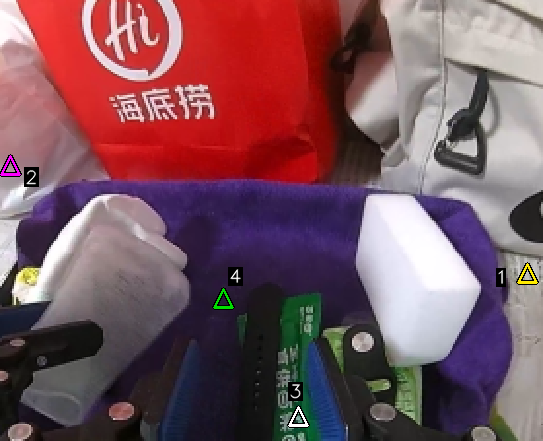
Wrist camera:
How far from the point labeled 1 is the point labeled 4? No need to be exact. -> 9 inches.
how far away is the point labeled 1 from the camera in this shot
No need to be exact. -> 8 inches.
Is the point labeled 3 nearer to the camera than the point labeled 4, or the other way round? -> The point labeled 3.
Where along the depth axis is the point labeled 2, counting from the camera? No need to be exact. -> 11 inches.
